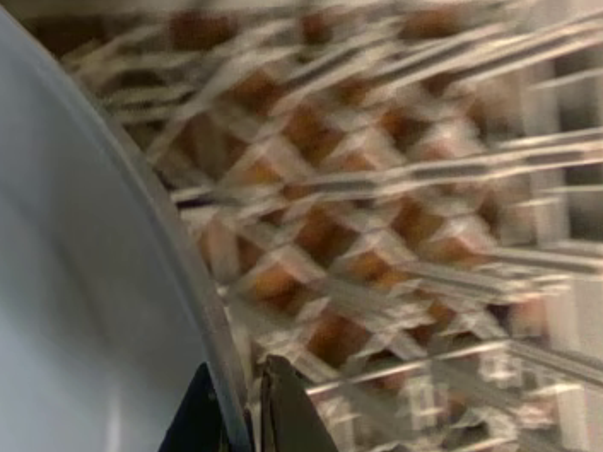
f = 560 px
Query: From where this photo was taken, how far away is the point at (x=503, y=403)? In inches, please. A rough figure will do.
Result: 13 in
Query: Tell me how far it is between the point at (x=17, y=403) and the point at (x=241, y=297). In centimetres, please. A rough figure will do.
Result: 16 cm
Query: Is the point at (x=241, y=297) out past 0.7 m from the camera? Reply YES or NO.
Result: NO
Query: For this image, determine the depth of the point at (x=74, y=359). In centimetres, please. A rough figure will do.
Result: 12 cm
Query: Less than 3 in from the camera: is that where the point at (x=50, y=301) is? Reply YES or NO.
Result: NO
